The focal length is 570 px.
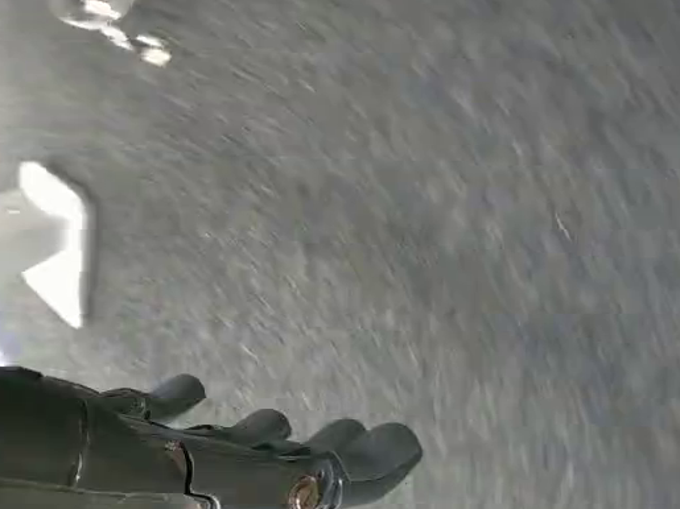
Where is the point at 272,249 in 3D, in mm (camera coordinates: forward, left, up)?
(915, 110, 7)

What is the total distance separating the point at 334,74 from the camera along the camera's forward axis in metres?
0.793

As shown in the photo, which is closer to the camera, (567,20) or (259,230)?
(567,20)

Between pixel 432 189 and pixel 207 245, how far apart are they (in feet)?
1.428

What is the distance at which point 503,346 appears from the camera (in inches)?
28.39

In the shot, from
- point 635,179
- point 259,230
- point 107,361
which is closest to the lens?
point 635,179

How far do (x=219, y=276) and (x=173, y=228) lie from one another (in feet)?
0.457

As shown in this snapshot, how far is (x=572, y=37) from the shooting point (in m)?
0.628

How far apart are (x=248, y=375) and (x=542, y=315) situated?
1.689 feet

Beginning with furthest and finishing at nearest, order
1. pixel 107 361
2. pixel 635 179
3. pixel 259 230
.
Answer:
pixel 107 361 > pixel 259 230 > pixel 635 179

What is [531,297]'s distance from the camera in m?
0.694

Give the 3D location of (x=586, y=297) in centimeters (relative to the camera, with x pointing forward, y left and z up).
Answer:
(66.1, -26.7, -4.8)

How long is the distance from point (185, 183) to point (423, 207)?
461mm

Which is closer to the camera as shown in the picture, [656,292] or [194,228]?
[656,292]

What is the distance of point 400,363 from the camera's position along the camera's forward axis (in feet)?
2.641

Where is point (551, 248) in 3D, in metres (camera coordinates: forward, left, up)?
(0.675, -0.234, 0.006)

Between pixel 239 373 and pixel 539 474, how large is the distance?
51.8 centimetres

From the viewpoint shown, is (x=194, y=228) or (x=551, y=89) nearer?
(x=551, y=89)

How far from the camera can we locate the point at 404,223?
2.538ft

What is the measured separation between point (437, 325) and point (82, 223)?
846 millimetres

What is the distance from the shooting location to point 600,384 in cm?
66.3

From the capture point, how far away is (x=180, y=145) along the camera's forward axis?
0.990 meters

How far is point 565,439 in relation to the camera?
686 millimetres
